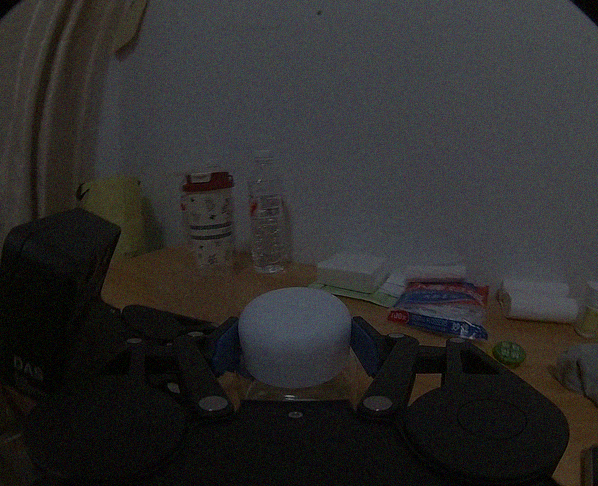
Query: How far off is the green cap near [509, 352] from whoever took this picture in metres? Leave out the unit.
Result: 0.22
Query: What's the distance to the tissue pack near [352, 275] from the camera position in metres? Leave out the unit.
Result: 0.41
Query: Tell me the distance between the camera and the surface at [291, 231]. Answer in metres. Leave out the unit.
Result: 0.56
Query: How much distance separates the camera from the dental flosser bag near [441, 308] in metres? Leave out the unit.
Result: 0.30
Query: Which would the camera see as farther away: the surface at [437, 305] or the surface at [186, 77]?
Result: surface at [186, 77]
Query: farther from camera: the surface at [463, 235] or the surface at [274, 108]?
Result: surface at [274, 108]
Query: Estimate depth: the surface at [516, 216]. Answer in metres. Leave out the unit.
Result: 0.32
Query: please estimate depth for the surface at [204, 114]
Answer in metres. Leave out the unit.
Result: 0.60
